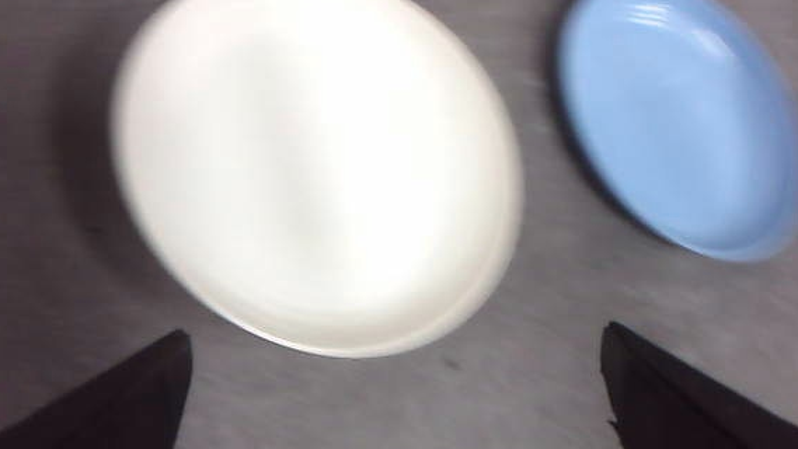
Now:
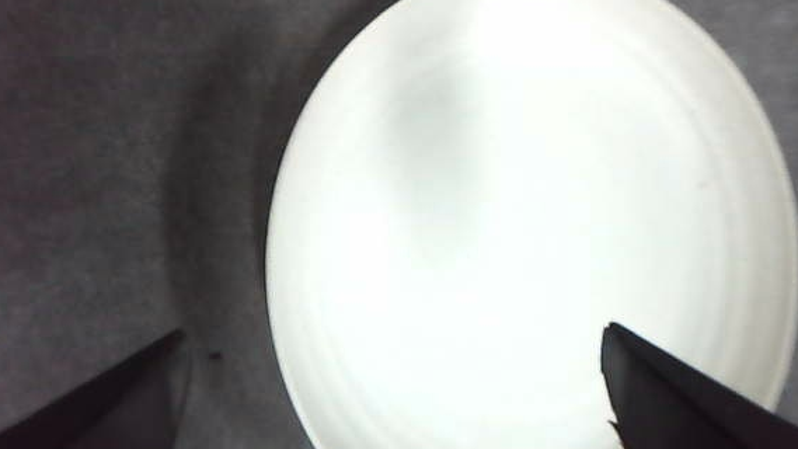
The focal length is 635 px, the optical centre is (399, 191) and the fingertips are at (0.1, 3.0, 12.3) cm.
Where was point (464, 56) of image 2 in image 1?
[268, 31]
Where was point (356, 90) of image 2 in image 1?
[188, 41]
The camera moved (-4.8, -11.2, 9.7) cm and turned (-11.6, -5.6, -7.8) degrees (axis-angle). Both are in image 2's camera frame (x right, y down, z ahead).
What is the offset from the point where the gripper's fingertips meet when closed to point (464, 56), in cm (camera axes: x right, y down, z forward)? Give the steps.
Match in image 1: (268, 31)
Lens distortion: small
Corrected for the turn = (268, 31) rotated by (11.6, 5.6, 7.8) degrees = (357, -125)
Parallax in y = -125 - 56 = -181 px
Pixels from centre = -125 - 191 = -316 px
Depth = (focal length × move down - pixels from centre × move ahead) / parallax = (635 × (-11.2) - (-316) × 9.7) / (-181) = (-7112 - (-3065.2)) / (-181) = -4046.8 / (-181) = 22.4 cm
Right of the camera = (x - centre x) × depth / focal length = (464 - 399) × 22.4 / 635 = 2.3 cm
Down from the camera = (y - centre y) × depth / focal length = (56 - 191) × 22.4 / 635 = -4.8 cm
Offset = (right, down, depth) - fingertips = (2.3, -4.8, 22.4) - (0.1, 3.0, 12.3) = (2.2, -7.8, 10.1) cm
Between the fingers? no
